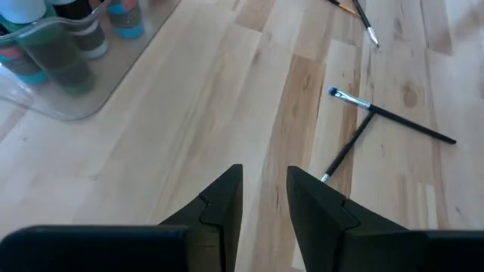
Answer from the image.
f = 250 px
[request] If the robot picked up the white cap @ x=23, y=11, would it need to carry it left or right to reach the thin paintbrush @ x=335, y=91?
[reply] right
[request] does moving the white cap @ x=23, y=11 to the thin paintbrush @ x=335, y=91 mean bringing it closer to the camera or farther from the camera?
[reply] farther
[request] Relative to the photo, should the white cap @ x=23, y=11 be pushed down or up so it arrives at the thin paintbrush @ x=335, y=91?
[reply] down
